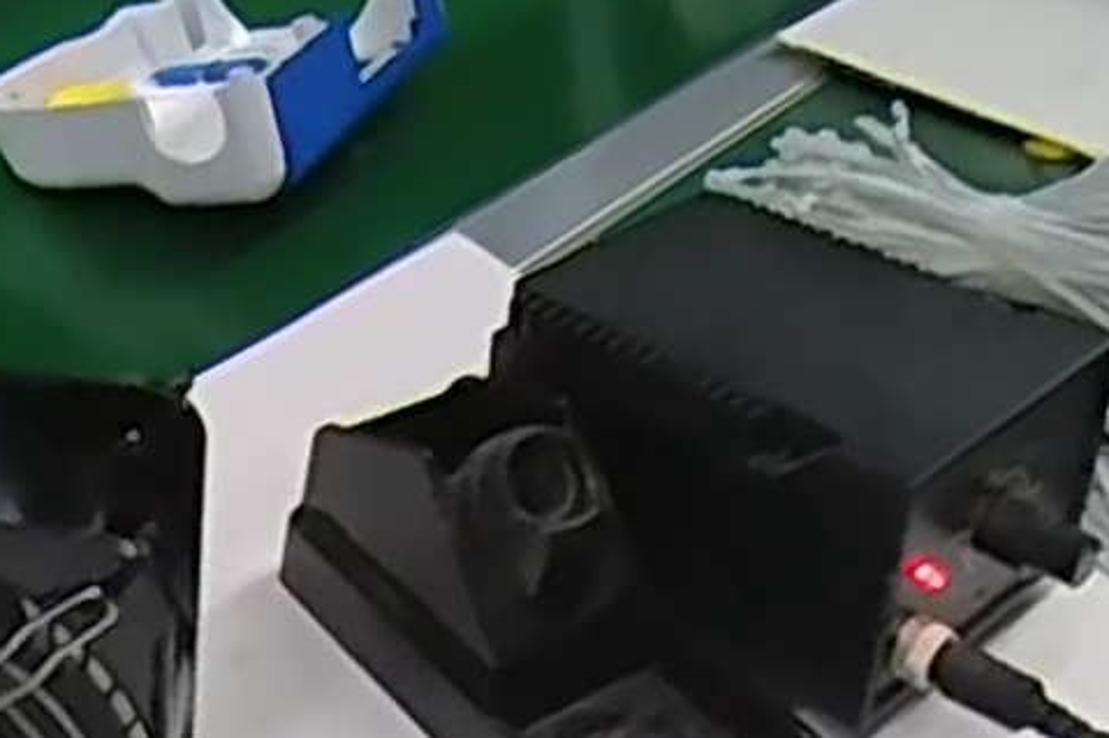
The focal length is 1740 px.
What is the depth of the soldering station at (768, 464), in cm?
51.8
